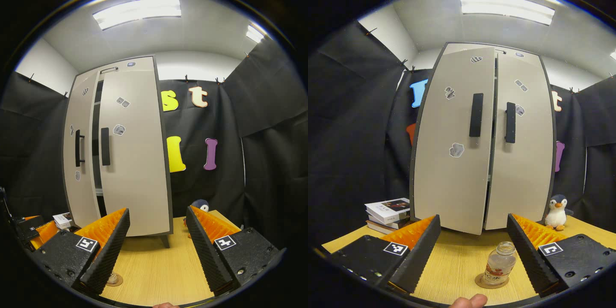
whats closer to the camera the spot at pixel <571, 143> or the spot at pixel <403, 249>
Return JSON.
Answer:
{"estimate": "spot at pixel <403, 249>"}
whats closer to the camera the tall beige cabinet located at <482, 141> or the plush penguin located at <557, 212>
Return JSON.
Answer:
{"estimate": "tall beige cabinet"}
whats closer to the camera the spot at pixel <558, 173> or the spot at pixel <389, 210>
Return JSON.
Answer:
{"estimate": "spot at pixel <389, 210>"}
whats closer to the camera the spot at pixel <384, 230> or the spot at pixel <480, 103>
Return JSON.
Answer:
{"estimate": "spot at pixel <480, 103>"}
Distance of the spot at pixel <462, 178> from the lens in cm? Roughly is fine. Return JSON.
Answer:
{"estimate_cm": 37}
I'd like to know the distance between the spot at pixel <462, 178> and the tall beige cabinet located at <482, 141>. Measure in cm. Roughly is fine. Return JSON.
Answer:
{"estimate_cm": 12}
